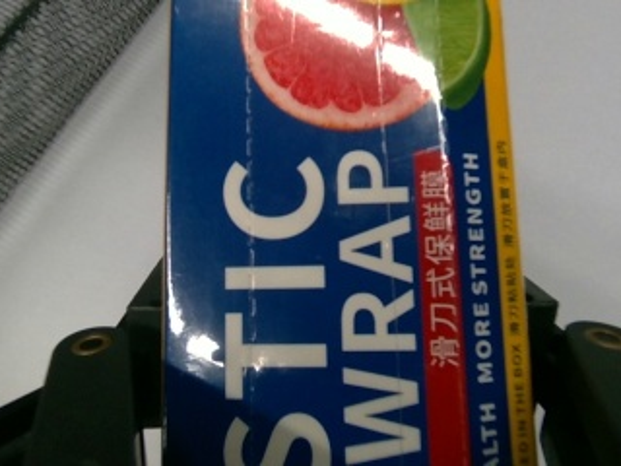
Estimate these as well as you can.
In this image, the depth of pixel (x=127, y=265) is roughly 17 cm.
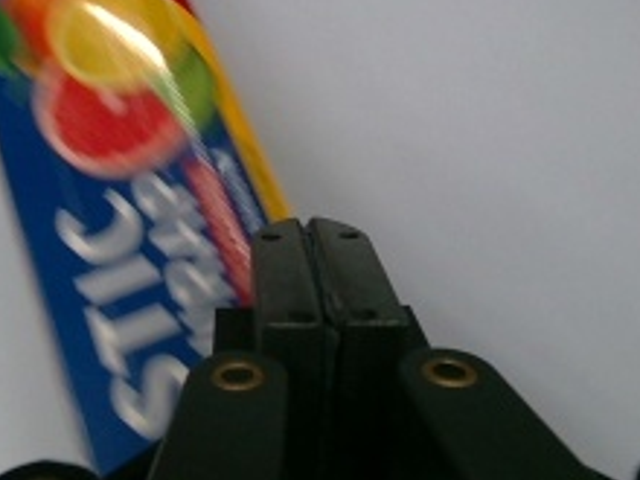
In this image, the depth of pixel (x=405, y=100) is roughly 21 cm.
